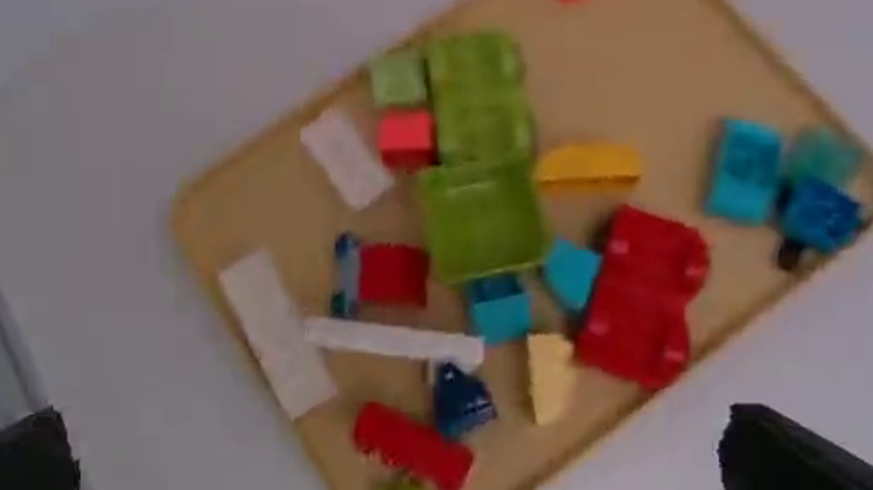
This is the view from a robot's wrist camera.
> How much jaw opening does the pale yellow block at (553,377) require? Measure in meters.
That'd be about 0.027 meters.
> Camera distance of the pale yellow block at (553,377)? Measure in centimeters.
Somewhere near 36.2 centimeters.
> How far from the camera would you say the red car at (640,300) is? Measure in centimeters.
The red car at (640,300) sits about 37.5 centimeters away.
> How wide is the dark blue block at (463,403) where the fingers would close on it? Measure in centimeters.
About 3.2 centimeters.
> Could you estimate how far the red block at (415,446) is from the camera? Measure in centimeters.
It's about 35.4 centimeters away.
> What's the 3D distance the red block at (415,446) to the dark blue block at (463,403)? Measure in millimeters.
Straight line: 34 millimeters.
